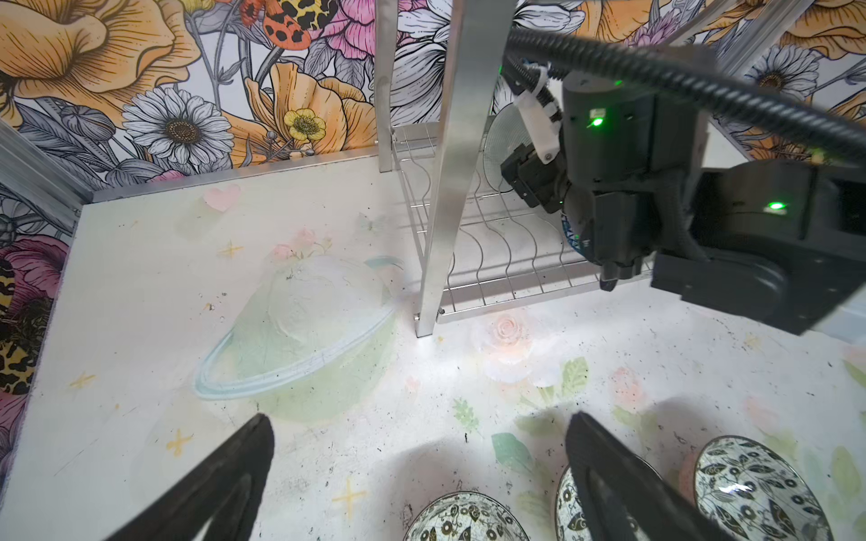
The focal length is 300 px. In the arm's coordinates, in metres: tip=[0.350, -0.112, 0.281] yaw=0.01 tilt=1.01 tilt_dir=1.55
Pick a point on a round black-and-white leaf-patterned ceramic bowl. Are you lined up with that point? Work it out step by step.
Round black-and-white leaf-patterned ceramic bowl: at (753, 494)
Spot straight below the gripper: (408, 450)
Gap right in the picture ≈ 0.349 m
Gap up in the picture ≈ -0.040 m
Picture right, in the arm's axes = (cos(yaw), sin(yaw)) = (cos(0.01), sin(0.01)) = (1.000, 0.010)
Picture up, in the arm's axes = (-sin(yaw), cos(yaw)) = (-0.010, 1.000)
Move = gap right · picture right + gap up · picture up = 0.349 · (1.000, 0.010) + (-0.040) · (-0.010, 1.000) = (0.349, -0.037) m
New position = tip + move = (0.350, -0.112) + (0.349, -0.037) = (0.699, -0.149) m
Length of the move = √(0.349² + (-0.037)²) = 0.351 m
Lined up (within 0.02 m)? 0.351 ≥ 0.02, so no
